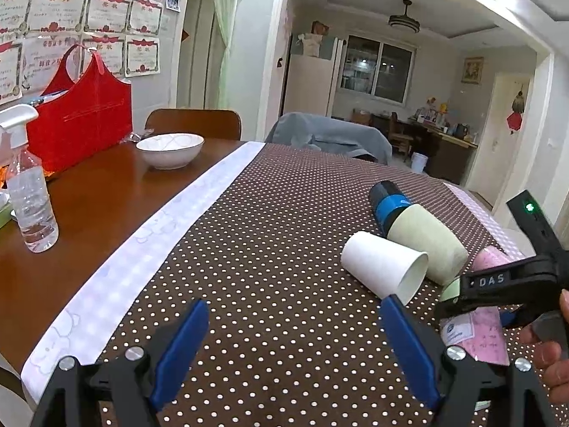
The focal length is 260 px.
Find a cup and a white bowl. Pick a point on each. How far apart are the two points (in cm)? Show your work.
Cup: at (388, 267), depth ≈ 25.4 cm
White bowl: at (172, 151), depth ≈ 49.6 cm
Difference in the image plane ≈ 41.2 cm
Depth difference = 49.6 - 25.4 = 24.2 cm
Distance = √(difference in the image plane² + depth difference²) = √(41.2² + 24.2²) = 47.8 cm
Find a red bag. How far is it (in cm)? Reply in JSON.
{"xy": [90, 118], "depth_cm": 53.4}
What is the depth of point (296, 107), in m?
3.601
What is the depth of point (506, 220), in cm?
249.7
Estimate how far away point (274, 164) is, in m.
0.637
